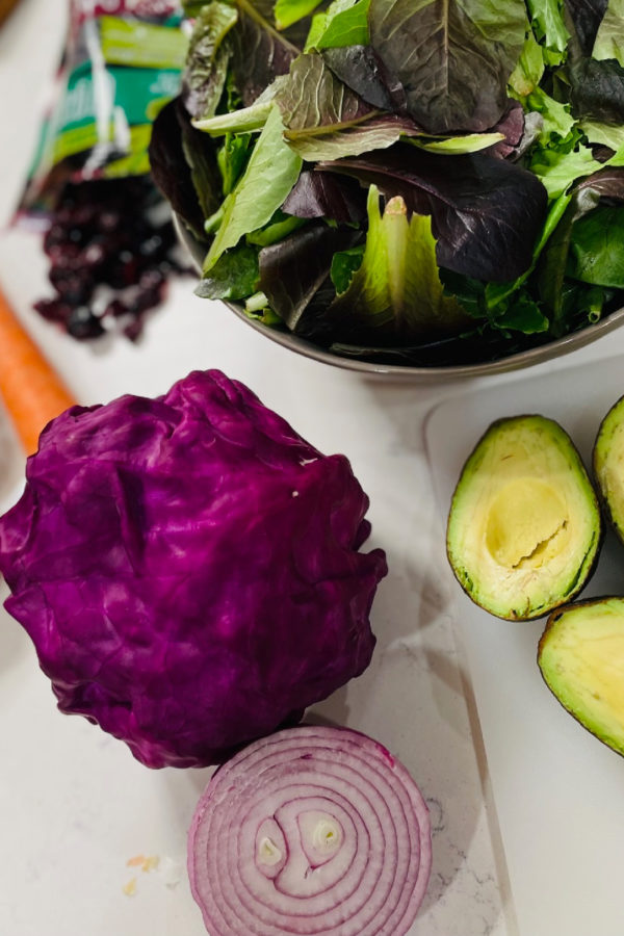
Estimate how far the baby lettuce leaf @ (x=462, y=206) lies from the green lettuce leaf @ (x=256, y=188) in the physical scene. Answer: 8.3 centimeters
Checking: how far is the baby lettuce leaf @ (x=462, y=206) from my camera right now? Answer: 51.9 centimeters
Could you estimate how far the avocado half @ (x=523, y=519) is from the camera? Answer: 56.1 centimeters
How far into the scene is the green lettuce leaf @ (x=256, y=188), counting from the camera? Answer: 53.7 centimeters
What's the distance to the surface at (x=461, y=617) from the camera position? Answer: 59.8 centimeters
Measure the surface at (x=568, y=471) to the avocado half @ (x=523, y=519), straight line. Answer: 2.8 centimeters
